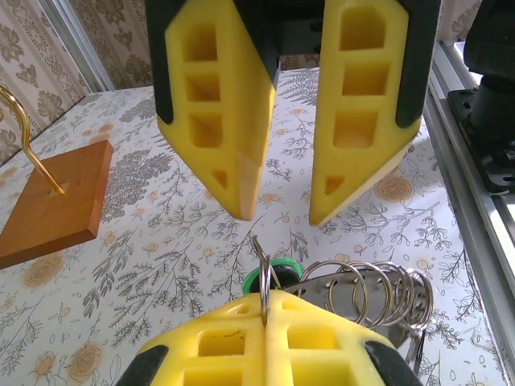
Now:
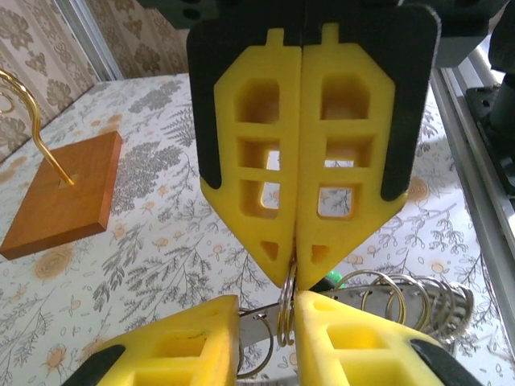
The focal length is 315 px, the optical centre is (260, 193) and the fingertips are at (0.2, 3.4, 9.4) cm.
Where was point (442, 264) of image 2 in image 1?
[427, 261]
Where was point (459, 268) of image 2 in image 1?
[443, 263]
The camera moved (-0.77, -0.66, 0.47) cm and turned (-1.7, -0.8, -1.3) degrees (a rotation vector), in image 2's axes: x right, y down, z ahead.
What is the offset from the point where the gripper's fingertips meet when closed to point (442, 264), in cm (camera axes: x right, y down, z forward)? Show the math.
In image 1: (427, 261)
Lens distortion: small
Corrected for the turn = (427, 261) rotated by (1.7, 0.8, 1.3) degrees = (430, 256)
Shift in x = 430 - 442 = -12 px
Pixels from centre = 430 - 260 = 170 px
Depth = (focal length × move right - pixels from centre × move ahead) / shift = (315 × (-0.77) - 170 × 0.47) / (-12) = (-242.55 - 79.9) / (-12) = -322.45 / (-12) = 26.9 cm
Right of the camera ≈ 15.8 cm
Down from the camera ≈ 6.2 cm
From the fingertips = (right, down, depth) - fingertips = (15.8, 6.2, 26.9) - (0.2, 3.4, 9.4) = (15.6, 2.8, 17.5) cm
Would closing now pinch that exact spot? no
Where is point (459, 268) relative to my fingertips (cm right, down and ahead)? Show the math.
In image 1: (443, 263)
Lens distortion: small
Corrected for the turn = (443, 263) rotated by (1.7, 0.8, 1.3) degrees = (446, 258)
Shift in x = 446 - 459 = -13 px
Pixels from centre = 446 - 260 = 186 px
Depth = (focal length × move right - pixels from centre × move ahead) / shift = (315 × (-0.77) - 186 × 0.47) / (-13) = (-242.55 - 87.42) / (-13) = -329.97 / (-13) = 25.4 cm
Right of the camera ≈ 16.3 cm
Down from the camera ≈ 6.1 cm
From the fingertips = (right, down, depth) - fingertips = (16.3, 6.1, 25.4) - (0.2, 3.4, 9.4) = (16.1, 2.7, 16.0) cm
Would closing now pinch that exact spot? no
